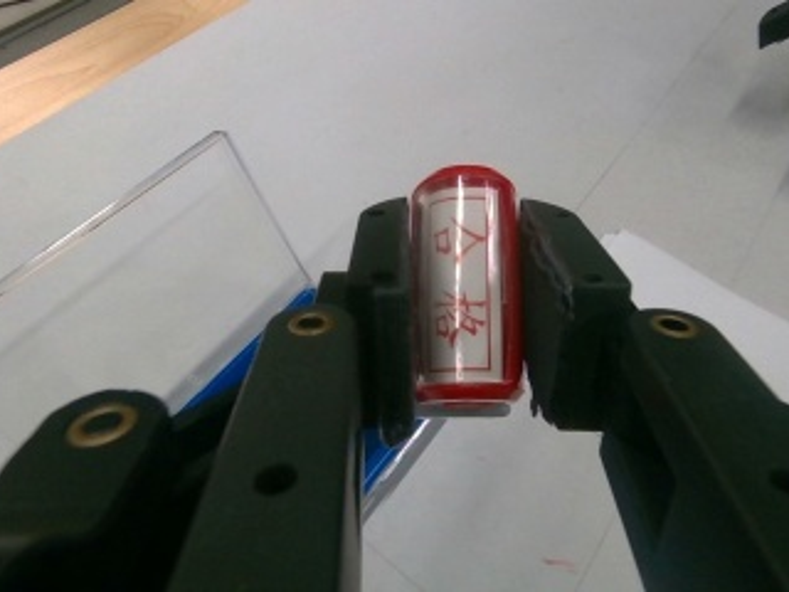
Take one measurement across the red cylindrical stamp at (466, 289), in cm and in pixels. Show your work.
Physical size ≈ 4.8 cm
Edge pixels: (462, 166), (471, 410)
Size in the image = √((471 − 462)² + (410 − 166)²) = 244 px
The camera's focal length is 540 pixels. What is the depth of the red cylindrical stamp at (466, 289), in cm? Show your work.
Distance = focal length × physical size / size in the image = 540 × 4.8 / 244 = 10.6 cm
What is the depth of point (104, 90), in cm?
34.7
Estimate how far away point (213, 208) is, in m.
0.30
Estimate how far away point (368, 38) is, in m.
0.39
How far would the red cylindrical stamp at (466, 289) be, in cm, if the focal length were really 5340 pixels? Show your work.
Distance = focal length × physical size / size in the image = 5340 × 4.8 / 244 = 105.0 cm
